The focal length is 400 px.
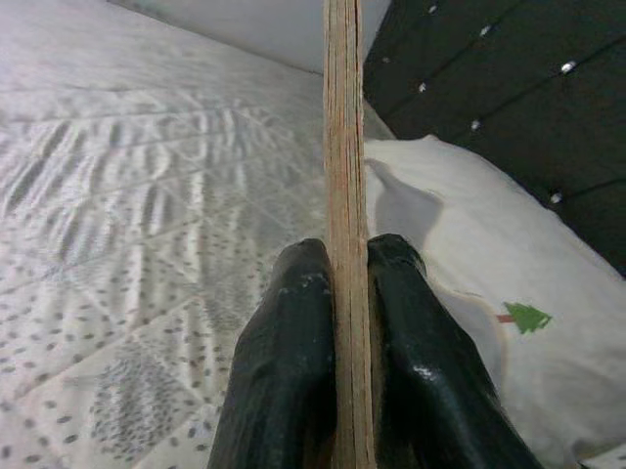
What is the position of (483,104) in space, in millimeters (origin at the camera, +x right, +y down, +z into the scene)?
(384, -293, 899)

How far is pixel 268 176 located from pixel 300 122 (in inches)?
13.11

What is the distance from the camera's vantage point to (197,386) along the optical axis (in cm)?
36.9

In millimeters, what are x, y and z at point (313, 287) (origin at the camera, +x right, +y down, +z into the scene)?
(0, 9, 67)

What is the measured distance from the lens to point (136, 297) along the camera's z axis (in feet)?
1.379

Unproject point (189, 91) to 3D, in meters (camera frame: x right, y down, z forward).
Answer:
(-0.282, -0.321, 0.901)

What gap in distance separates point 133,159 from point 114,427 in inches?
16.41

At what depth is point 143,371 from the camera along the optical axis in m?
0.360

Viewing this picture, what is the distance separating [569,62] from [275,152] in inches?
22.64

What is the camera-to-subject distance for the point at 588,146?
67.4cm

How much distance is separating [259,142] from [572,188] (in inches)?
23.28

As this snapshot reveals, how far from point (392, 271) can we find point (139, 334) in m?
0.375

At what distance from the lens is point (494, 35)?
900 millimetres

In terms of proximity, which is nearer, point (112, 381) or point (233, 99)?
point (112, 381)

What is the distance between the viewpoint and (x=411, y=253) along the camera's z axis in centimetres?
8.3

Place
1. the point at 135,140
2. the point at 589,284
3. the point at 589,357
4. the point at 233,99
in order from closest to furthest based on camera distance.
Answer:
the point at 589,357, the point at 589,284, the point at 135,140, the point at 233,99

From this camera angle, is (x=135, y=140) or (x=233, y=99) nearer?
(x=135, y=140)

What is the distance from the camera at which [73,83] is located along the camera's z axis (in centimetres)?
73.3

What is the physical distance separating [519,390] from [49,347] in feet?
1.465

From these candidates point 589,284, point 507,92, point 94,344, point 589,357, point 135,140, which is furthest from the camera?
point 507,92

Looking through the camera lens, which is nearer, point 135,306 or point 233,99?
point 135,306

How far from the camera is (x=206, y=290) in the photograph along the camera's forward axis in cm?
46.5

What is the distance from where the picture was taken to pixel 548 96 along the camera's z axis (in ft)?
2.479
